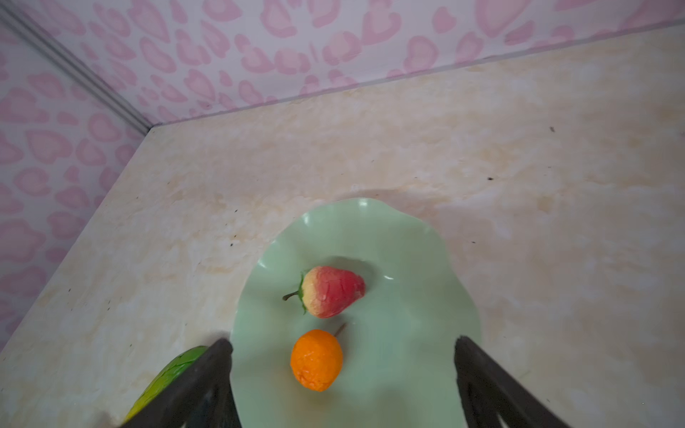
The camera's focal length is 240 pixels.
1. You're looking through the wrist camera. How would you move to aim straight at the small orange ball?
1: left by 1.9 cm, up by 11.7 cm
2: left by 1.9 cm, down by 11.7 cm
2
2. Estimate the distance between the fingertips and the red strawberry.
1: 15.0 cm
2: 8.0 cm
1
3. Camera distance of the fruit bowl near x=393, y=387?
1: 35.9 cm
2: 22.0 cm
2
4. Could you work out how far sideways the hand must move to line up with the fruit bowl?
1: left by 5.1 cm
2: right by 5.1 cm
2
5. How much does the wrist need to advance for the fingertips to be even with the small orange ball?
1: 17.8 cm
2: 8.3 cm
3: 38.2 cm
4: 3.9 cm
2
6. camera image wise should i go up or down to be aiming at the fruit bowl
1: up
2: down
2
